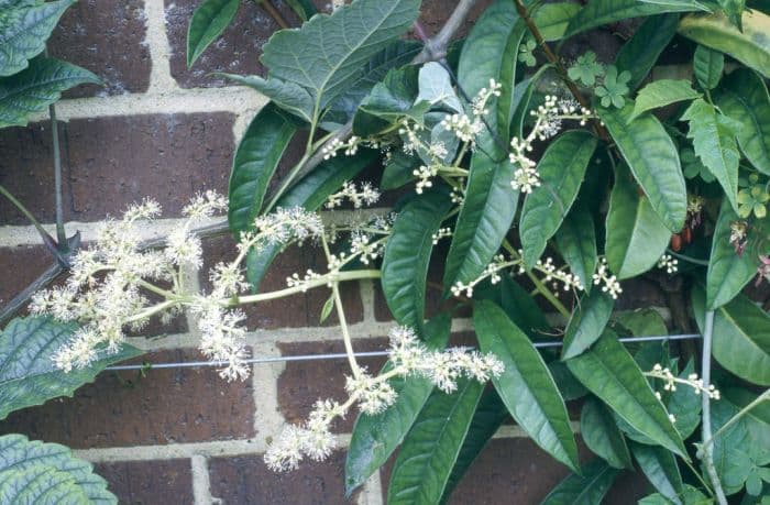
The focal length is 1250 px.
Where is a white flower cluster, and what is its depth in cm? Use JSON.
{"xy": [378, 395], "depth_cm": 70.9}
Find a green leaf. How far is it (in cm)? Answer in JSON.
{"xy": [392, 419], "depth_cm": 74.0}
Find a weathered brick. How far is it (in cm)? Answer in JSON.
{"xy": [277, 281], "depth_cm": 80.9}
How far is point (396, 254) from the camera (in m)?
0.738
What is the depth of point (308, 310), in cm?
81.1
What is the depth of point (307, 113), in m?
0.746
